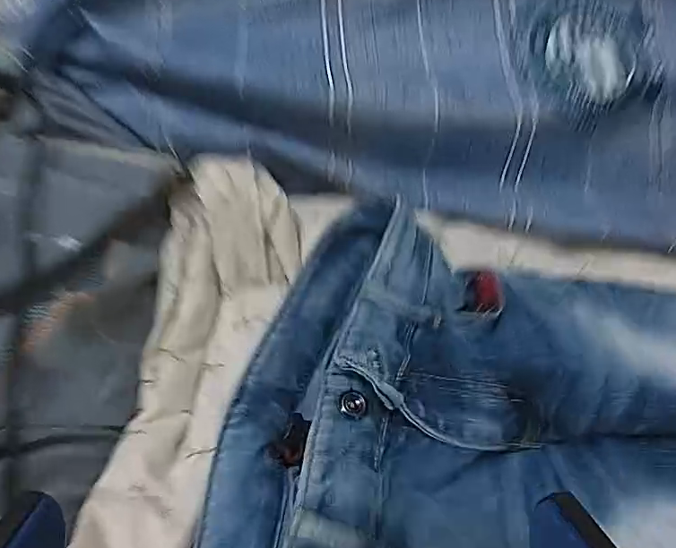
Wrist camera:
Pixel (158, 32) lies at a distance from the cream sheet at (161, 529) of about 41.2 cm.
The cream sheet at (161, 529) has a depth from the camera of 26.3 cm.
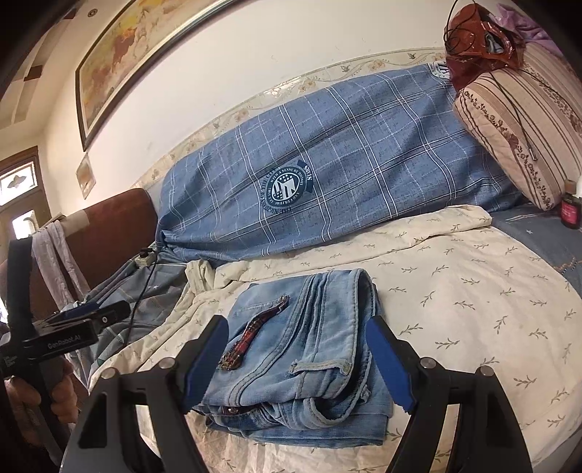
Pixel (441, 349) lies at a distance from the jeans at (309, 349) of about 13.9 cm.
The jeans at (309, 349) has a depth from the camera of 21.2 cm.
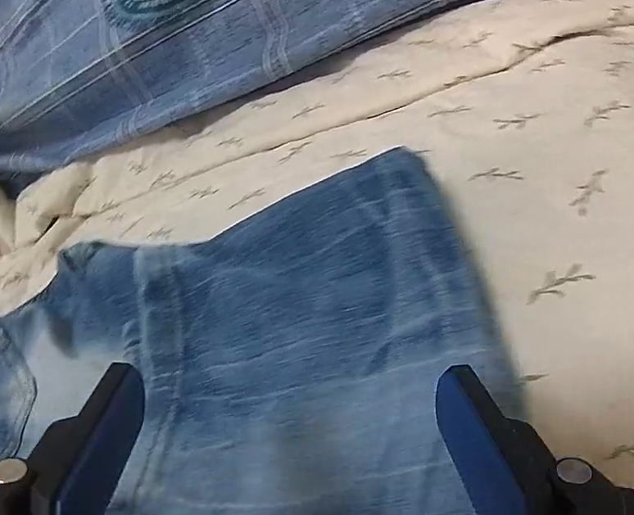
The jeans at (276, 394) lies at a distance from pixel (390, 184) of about 9.8 cm.
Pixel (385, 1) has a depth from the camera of 37.0 cm.
